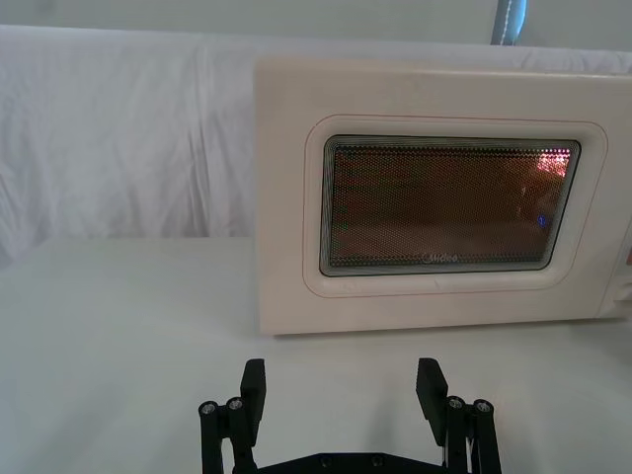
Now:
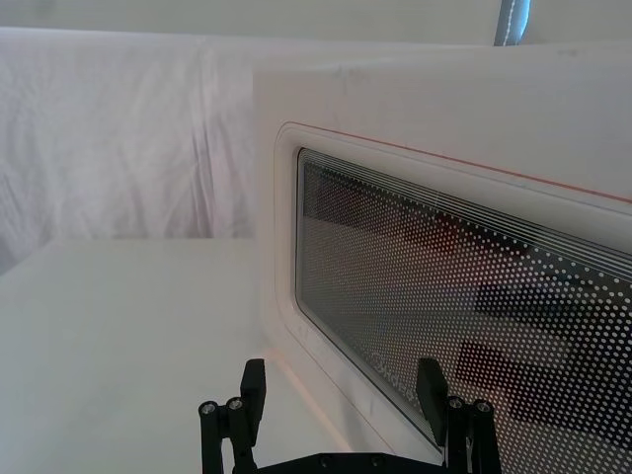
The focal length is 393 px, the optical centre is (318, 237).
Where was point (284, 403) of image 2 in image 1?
[281, 403]
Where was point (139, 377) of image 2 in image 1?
[135, 377]
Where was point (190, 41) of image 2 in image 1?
[185, 39]
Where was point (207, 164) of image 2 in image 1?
[204, 163]
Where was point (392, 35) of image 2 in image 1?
[389, 33]
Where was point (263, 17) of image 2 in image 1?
[259, 15]
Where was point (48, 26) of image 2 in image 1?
[43, 23]
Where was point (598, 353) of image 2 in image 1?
moved
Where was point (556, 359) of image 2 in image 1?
moved
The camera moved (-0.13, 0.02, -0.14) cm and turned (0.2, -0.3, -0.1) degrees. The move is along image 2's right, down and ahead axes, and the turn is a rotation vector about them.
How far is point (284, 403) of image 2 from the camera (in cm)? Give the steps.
Same point in image 1: (281, 403)
Lens distortion: small
With the camera's turn undone = (281, 403) rotated by (-0.2, 0.3, 0.1) degrees = (283, 404)
Shift in x = 283 - 284 = -1 px, too small to triangulate
Estimated depth ~ 31.7 cm
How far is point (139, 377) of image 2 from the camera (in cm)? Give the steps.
Same point in image 1: (135, 377)
Lens distortion: small
With the camera's turn undone = (135, 377) rotated by (-0.2, 0.3, 0.1) degrees = (137, 378)
Shift in x = 137 - 139 = -2 px, too small to triangulate
Estimated depth ~ 34.0 cm
